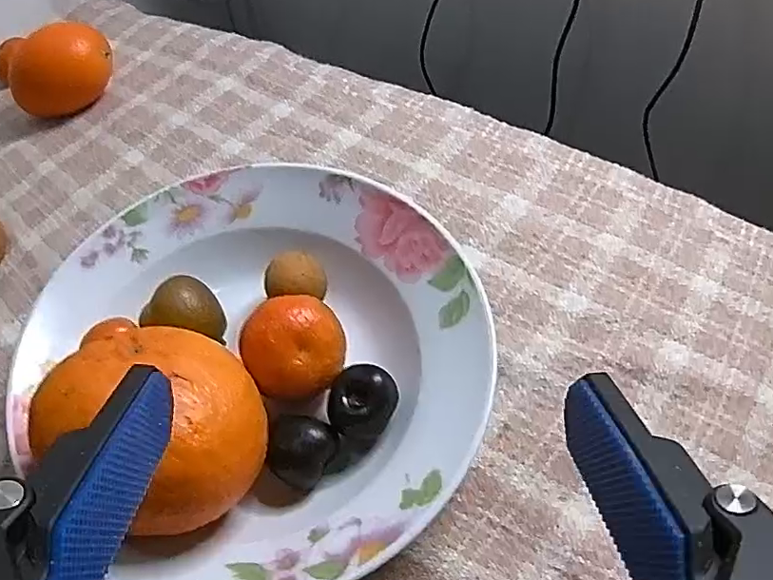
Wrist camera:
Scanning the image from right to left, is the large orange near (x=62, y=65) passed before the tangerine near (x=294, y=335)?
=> no
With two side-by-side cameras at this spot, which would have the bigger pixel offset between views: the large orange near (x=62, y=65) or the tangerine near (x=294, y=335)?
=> the tangerine
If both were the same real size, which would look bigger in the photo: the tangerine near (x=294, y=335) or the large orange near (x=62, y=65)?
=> the tangerine
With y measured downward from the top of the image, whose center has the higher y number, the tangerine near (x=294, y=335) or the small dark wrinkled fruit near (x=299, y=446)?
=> the small dark wrinkled fruit
